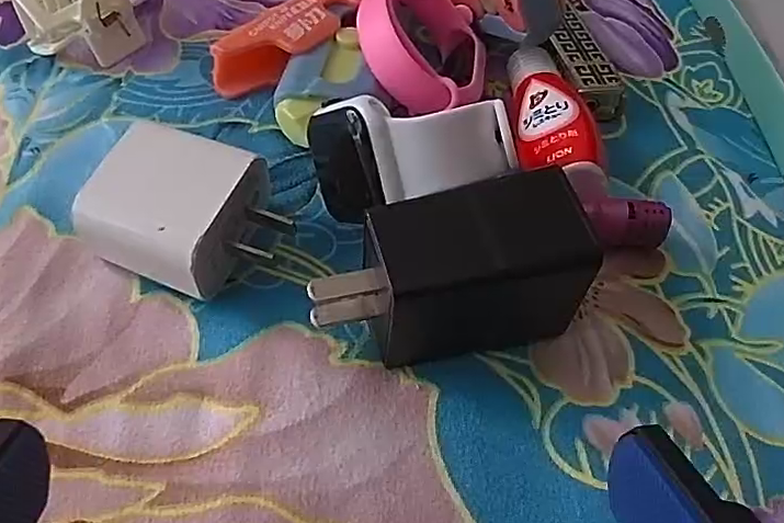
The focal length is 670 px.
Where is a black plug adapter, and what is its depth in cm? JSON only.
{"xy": [490, 264], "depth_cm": 14.4}
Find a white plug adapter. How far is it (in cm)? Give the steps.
Position in the image: (168, 204)
Edge pixels: (154, 281), (213, 140)
Apparent size = sqrt((213 - 154)^2 + (281 - 140)^2) = 153 px
True size ≈ 4.2 cm
Distance from the camera = focal length * true size / apparent size = 670 * 4.2 / 153 = 18.4 cm
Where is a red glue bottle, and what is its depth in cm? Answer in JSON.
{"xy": [552, 121], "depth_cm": 20.2}
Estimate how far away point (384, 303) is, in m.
0.150
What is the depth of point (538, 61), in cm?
22.9
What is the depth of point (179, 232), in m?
0.171
